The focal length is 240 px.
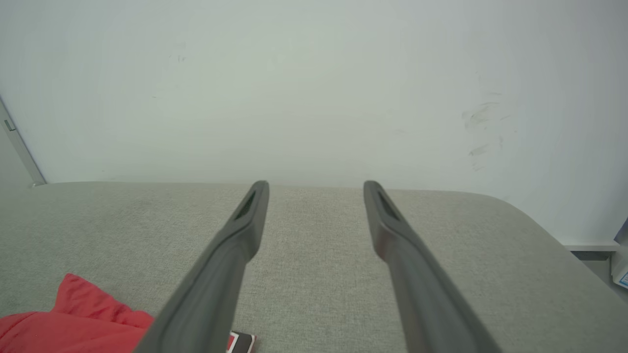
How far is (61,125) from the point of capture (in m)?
0.712

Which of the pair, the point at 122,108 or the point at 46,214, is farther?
the point at 122,108

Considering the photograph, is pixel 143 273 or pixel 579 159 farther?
pixel 579 159

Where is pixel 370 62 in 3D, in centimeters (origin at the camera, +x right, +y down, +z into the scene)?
(13.3, -26.0, 55.3)

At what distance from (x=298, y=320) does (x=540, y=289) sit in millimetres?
280

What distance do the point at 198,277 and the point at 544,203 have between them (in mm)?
907

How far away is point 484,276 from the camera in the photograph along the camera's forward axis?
28.0 cm

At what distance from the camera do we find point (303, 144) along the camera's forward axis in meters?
0.651

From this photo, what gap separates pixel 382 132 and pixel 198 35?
50.7 cm

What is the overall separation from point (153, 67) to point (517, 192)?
1.030 m

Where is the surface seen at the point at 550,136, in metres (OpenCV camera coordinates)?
(0.596, -0.097, 0.577)

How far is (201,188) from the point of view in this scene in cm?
49.7

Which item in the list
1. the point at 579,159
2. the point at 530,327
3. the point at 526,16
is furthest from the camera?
the point at 579,159

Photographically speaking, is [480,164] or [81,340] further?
[480,164]

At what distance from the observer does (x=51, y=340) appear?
19.0cm

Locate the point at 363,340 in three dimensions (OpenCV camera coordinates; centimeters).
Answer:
(4.7, 15.2, 21.7)

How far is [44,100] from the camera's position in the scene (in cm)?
68.0

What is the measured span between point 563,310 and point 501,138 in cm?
47.2

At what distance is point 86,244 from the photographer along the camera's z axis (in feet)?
1.095

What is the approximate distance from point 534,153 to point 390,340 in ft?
2.174

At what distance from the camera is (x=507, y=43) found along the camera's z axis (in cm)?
50.6

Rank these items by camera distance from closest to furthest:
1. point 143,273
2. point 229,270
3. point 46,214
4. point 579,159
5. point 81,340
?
point 229,270
point 81,340
point 143,273
point 46,214
point 579,159

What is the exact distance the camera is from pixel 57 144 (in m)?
0.747
